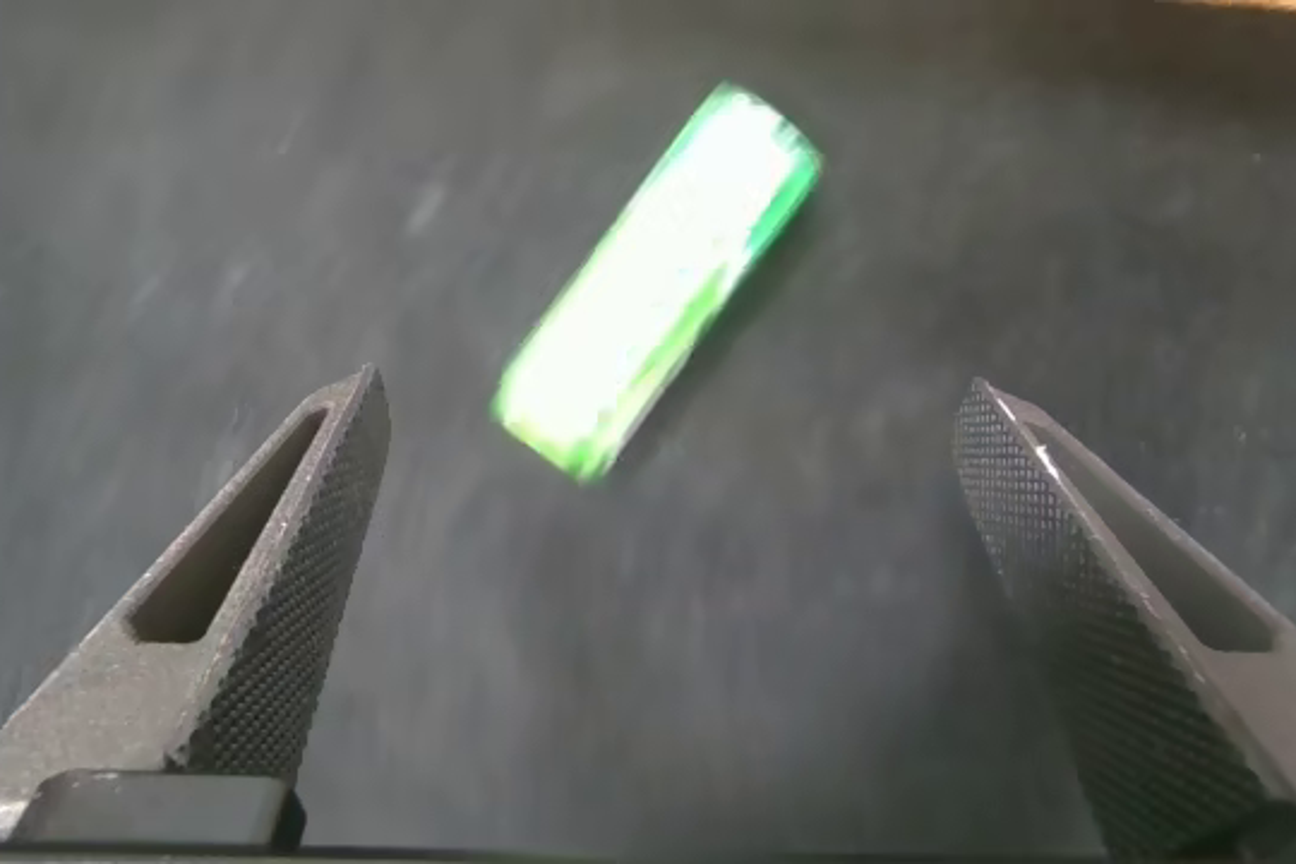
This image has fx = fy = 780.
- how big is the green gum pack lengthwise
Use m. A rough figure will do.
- 0.09 metres
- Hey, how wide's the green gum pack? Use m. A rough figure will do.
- 0.03 metres
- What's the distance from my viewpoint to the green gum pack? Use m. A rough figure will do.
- 0.17 metres
